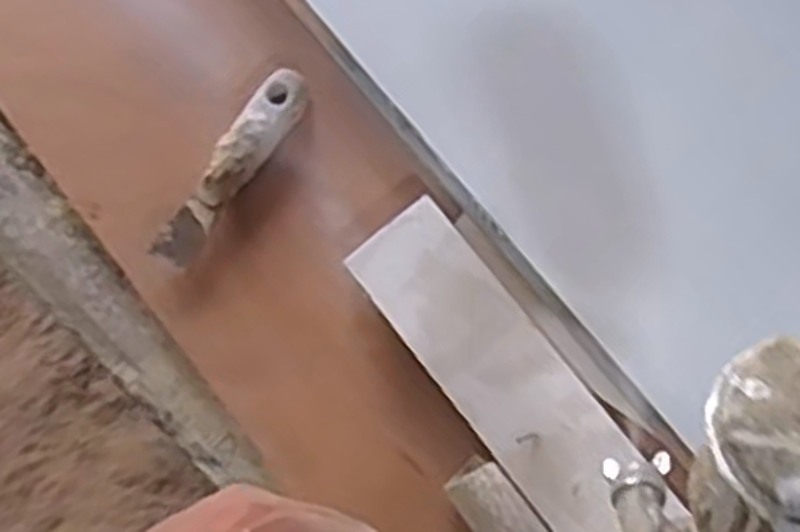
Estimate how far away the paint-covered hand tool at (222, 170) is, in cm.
69.1
